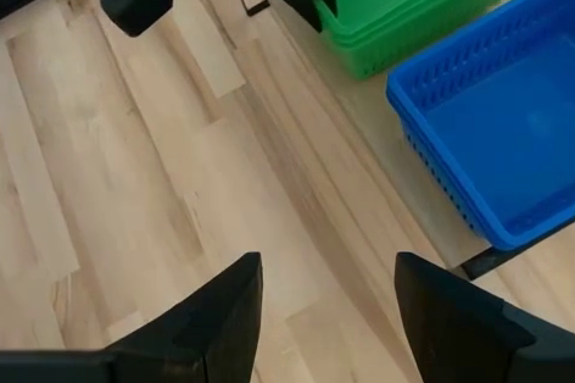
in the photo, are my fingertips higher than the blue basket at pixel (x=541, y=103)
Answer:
no
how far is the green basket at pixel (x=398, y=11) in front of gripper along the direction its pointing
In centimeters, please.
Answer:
17.3 cm
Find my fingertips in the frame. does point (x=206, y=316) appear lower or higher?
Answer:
lower
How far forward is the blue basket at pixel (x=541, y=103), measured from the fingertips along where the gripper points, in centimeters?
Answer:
16.9 cm
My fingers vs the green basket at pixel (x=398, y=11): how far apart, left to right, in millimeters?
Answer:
right: 52 mm
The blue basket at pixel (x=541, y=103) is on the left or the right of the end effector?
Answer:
right
